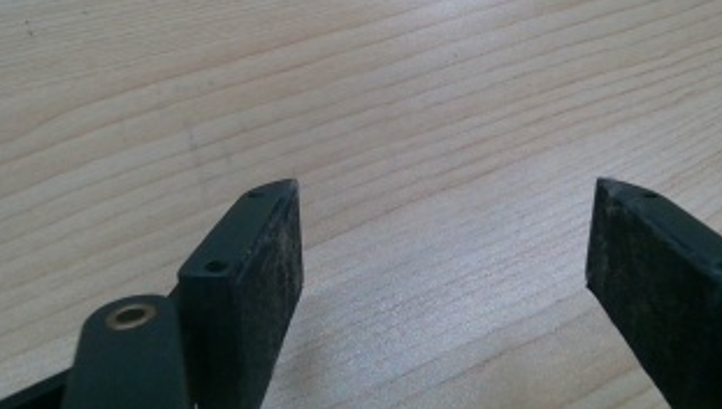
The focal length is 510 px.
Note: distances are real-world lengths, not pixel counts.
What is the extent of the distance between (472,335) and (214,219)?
7.8cm

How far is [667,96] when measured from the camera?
0.170 metres

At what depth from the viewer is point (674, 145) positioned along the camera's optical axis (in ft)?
0.527

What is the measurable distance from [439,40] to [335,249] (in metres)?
0.090

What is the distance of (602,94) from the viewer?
0.170 m

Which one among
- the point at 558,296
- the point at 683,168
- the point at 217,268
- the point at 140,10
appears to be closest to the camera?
the point at 217,268

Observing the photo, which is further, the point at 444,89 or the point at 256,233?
the point at 444,89

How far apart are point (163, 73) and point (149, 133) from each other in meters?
0.025

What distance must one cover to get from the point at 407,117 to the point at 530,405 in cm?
9.2

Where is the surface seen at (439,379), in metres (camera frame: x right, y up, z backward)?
(0.020, -0.044, -0.126)

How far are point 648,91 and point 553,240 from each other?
0.074m

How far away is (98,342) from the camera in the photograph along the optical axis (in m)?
0.064

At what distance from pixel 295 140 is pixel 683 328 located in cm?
11.7

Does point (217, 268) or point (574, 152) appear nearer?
point (217, 268)

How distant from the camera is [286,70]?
6.81 inches

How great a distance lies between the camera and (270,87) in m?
0.170

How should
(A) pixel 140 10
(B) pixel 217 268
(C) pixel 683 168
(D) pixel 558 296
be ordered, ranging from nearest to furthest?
(B) pixel 217 268 → (D) pixel 558 296 → (C) pixel 683 168 → (A) pixel 140 10

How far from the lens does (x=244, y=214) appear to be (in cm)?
8.7

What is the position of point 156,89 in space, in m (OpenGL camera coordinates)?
(-0.067, 0.038, -0.168)

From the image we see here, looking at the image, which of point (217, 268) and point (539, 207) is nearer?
point (217, 268)

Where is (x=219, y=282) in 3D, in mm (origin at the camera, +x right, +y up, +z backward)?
(-19, -10, -69)

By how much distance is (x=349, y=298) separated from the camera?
136 millimetres

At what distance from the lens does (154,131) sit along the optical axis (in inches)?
6.32
